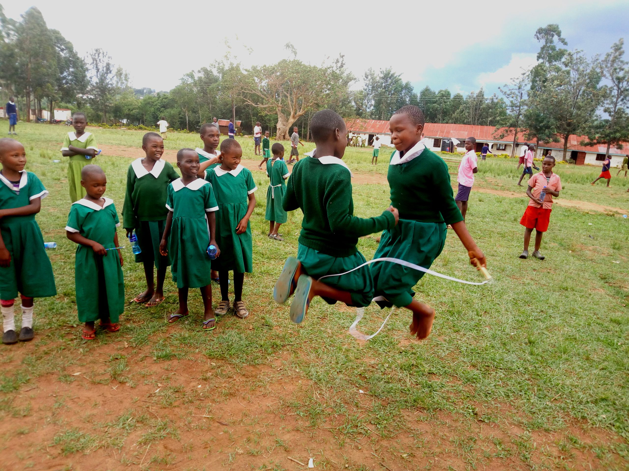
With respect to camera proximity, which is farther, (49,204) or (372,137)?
(372,137)

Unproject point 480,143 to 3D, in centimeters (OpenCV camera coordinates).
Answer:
(2292, -1276, 5600)

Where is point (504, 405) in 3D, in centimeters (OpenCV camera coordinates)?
(153, 137, 326)

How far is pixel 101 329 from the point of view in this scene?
399 cm

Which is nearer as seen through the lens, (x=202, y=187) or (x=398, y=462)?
(x=398, y=462)

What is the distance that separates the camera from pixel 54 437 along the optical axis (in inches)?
103

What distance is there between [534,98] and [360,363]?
1949 inches

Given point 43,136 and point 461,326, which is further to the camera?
point 43,136

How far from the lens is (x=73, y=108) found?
5822cm

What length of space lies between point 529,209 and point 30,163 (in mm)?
13433

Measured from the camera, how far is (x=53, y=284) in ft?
12.6

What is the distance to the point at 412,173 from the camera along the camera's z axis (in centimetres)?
295

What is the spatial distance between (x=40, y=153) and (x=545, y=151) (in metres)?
53.2

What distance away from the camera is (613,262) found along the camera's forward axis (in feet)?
24.8

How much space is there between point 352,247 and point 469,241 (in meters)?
0.88

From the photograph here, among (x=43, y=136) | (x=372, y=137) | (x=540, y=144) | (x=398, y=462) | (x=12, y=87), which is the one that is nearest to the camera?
(x=398, y=462)

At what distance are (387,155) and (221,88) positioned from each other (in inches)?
1270

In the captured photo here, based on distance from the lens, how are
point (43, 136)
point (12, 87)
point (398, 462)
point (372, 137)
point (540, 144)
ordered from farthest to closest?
point (372, 137) → point (540, 144) → point (12, 87) → point (43, 136) → point (398, 462)

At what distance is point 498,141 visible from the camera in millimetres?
53344

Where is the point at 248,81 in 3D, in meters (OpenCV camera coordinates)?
(-7.11, -16.50, 43.34)

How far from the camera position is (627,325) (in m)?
4.82

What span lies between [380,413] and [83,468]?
1.99 meters

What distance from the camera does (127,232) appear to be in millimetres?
4480
